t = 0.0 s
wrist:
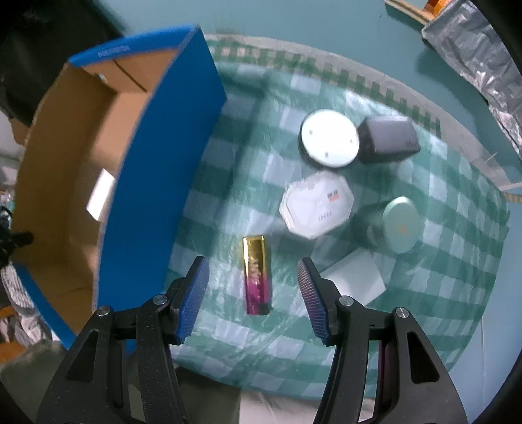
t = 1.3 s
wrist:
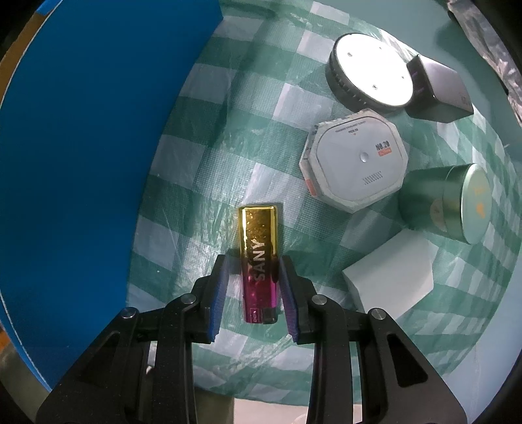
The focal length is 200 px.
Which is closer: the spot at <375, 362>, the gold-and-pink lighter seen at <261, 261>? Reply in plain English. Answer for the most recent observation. For the spot at <375, 362> versus the gold-and-pink lighter seen at <261, 261>, closer to the camera is the spot at <375, 362>.
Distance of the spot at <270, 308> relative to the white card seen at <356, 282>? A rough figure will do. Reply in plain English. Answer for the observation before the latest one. The real-world distance between the white card seen at <356, 282> and the spot at <270, 308> is approximately 9 centimeters.
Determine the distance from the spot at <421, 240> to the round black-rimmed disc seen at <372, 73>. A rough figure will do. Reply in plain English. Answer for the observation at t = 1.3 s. The spot at <421, 240> and the round black-rimmed disc seen at <372, 73> are 12 centimeters apart.
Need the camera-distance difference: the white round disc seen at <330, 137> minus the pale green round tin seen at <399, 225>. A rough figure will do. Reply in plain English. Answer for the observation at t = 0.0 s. The range offset of the white round disc seen at <330, 137> beyond the pale green round tin seen at <399, 225> is 4 centimeters.
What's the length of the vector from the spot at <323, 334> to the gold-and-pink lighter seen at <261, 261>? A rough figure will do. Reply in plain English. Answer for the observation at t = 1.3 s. Measured point to point, the spot at <323, 334> and the gold-and-pink lighter seen at <261, 261> are 6 centimeters apart.
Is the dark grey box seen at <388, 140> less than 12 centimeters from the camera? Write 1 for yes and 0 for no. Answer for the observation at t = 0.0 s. 0
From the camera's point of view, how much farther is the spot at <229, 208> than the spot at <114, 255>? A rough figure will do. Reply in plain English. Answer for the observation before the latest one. Subtracting the depth of the spot at <114, 255> from that of the spot at <229, 208> gives 9 centimeters.
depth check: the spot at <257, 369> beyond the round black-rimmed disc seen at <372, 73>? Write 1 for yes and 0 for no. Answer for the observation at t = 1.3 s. 1
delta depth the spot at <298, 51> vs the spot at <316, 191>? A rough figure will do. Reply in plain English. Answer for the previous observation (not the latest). Along the optical axis, the spot at <298, 51> is offset behind the spot at <316, 191> by 35 centimeters.
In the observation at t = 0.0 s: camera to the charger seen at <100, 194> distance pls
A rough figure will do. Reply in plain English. The camera is separated from the charger seen at <100, 194> by 16 centimeters.
